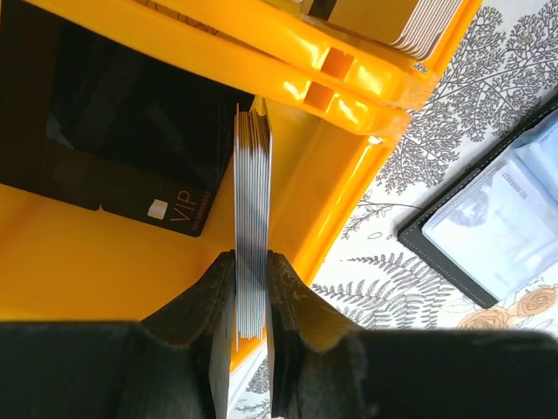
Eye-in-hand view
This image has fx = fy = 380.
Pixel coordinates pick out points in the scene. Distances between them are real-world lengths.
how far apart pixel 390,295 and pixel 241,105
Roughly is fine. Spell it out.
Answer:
seventeen centimetres
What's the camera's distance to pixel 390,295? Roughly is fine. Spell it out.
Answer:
twenty-six centimetres
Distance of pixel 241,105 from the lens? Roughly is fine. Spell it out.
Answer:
sixteen centimetres
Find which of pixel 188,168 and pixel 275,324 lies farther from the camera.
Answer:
pixel 188,168
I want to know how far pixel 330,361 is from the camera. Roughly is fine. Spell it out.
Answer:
four centimetres
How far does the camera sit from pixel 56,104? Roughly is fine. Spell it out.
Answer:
sixteen centimetres
